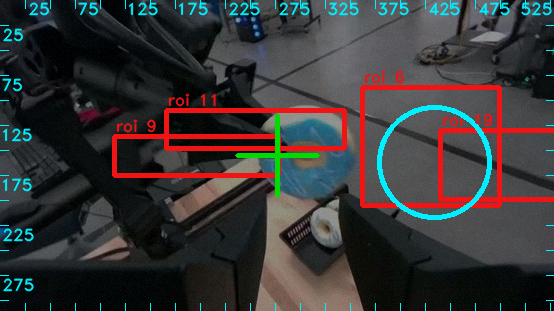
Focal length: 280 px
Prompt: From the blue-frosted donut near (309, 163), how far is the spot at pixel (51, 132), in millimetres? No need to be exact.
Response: Roughly 466 mm.

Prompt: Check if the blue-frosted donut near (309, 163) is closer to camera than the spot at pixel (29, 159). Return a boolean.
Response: true

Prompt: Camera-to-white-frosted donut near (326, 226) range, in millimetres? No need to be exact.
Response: About 589 mm from the camera.

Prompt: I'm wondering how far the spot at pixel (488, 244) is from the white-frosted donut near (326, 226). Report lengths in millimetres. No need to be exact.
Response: Around 1225 mm, point to point.

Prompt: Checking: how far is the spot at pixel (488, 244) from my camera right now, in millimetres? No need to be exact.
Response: Around 1351 mm.

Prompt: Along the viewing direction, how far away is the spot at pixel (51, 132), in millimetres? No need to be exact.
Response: I'd estimate 466 mm.

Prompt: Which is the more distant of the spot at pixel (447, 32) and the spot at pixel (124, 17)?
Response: The spot at pixel (447, 32), by depth.

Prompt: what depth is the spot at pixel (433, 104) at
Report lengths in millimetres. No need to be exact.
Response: It's 2352 mm away.

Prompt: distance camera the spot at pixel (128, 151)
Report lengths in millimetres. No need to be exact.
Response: Around 181 mm.

